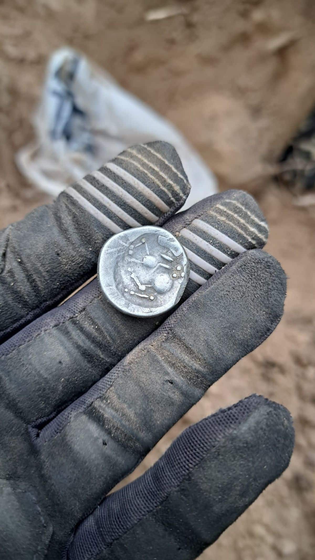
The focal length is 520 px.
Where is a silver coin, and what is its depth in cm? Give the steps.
Location: (143, 270)
Edge pixels: (98, 268), (188, 274)
Size in pixels = √((188 − 98)² + (274 − 268)²) = 90 px
Real size ≈ 2.4 cm
Distance = focal length × real size / size in pixels = 520 × 2.4 / 90 = 13.9 cm
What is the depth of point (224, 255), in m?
0.138
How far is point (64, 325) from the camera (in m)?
0.139
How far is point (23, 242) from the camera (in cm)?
14.1
